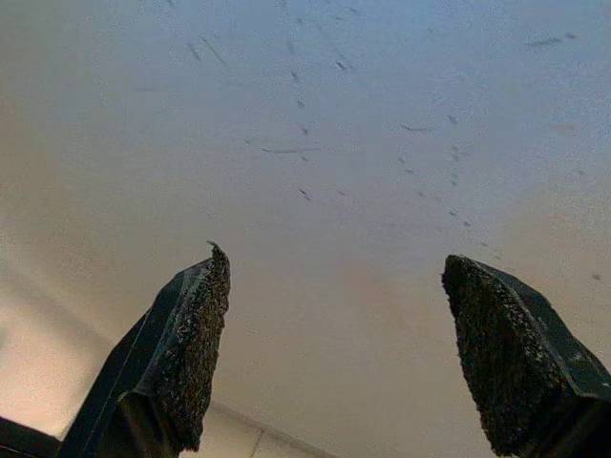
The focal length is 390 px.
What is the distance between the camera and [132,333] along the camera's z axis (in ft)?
0.256

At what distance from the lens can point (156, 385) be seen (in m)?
0.067

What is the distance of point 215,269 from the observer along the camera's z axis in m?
0.101

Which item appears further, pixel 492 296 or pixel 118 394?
pixel 492 296

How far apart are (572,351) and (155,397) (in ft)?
0.250

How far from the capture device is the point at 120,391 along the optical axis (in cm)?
6.5

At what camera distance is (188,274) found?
94 mm

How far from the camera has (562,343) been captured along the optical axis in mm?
74

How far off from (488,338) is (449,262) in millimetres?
28

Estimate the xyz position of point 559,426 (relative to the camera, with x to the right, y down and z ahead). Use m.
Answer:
(0.045, 0.036, 0.068)

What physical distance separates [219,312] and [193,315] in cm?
2.2

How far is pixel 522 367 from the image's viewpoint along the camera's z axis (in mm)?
75

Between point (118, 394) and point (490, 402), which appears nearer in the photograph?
point (118, 394)

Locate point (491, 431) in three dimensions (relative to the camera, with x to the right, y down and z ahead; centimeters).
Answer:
(4.2, 4.7, 8.6)

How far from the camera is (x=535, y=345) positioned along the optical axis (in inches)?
2.91

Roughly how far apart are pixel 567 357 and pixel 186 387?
0.072 m

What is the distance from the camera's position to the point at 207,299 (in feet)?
0.298

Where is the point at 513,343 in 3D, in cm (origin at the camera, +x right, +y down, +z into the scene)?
(4.2, 2.4, 7.9)

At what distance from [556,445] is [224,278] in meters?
0.082

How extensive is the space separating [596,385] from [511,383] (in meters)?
0.015
